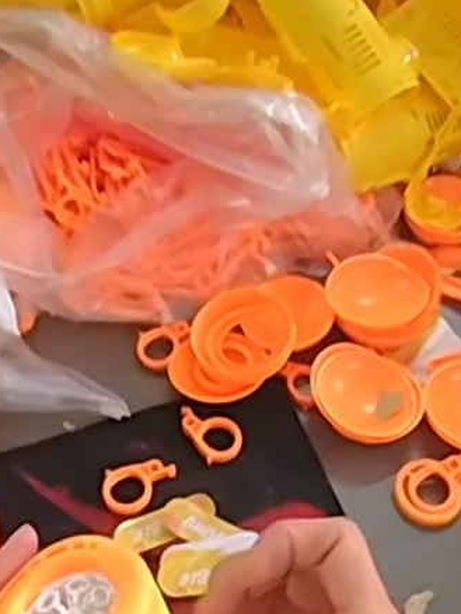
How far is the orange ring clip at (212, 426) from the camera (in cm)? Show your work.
Endpoints: (186, 405), (228, 462)
Physical size ≈ 3.8 cm
Size in pixels = sqrt((228 - 186)^2 + (462 - 405)^2) = 71 px
Focal length ≈ 870 px
Distance = focal length * physical size / size in pixels = 870 * 3.8 / 71 = 46.6 cm
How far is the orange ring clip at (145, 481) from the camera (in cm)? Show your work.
Endpoints: (100, 493), (176, 475)
Physical size ≈ 3.9 cm
Size in pixels = sqrt((176 - 100)^2 + (493 - 475)^2) = 78 px
Distance = focal length * physical size / size in pixels = 870 * 3.9 / 78 = 43.5 cm
